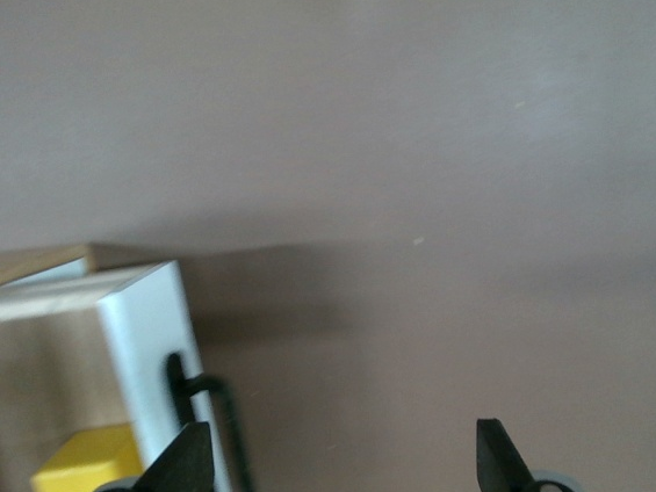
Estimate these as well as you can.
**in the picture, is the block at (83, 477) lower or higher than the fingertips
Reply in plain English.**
The block at (83, 477) is lower in the picture.

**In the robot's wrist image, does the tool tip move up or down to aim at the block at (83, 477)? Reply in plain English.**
In image space, the end effector points at the block at (83, 477) after moving down.

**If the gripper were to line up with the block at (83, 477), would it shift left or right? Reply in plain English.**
The lateral correction needed for the block at (83, 477) is to the left.

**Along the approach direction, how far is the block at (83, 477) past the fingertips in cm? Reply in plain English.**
The approach-axis offset between the TCP and the block at (83, 477) is 11.1cm.

